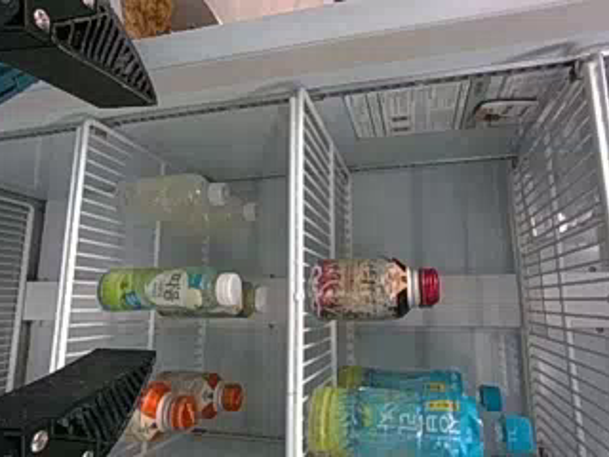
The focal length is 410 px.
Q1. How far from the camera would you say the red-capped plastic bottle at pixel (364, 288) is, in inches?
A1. 16.4 in or so.

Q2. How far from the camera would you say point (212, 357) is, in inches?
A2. 30.5 in or so.

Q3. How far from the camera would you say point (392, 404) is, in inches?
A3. 15.1 in or so.

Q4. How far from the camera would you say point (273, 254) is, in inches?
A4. 30.7 in or so.

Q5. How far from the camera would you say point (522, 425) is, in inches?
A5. 14.3 in or so.

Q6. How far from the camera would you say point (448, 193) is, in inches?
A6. 28.0 in or so.

